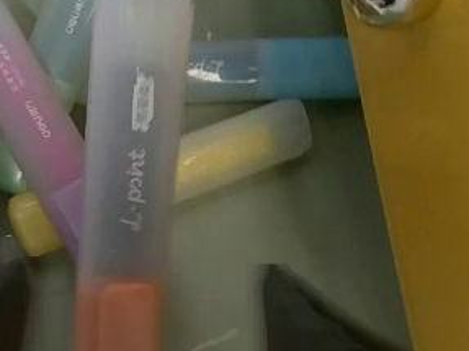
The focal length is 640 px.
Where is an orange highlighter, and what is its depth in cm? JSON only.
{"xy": [129, 182], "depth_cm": 16.0}
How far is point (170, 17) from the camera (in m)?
0.15
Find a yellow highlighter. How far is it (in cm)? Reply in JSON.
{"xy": [236, 149], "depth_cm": 24.2}
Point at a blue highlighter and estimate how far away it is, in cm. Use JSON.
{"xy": [276, 64], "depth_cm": 24.4}
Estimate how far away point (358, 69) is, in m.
0.18
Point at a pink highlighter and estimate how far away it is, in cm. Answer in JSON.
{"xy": [15, 84], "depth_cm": 21.1}
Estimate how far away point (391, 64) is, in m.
0.16
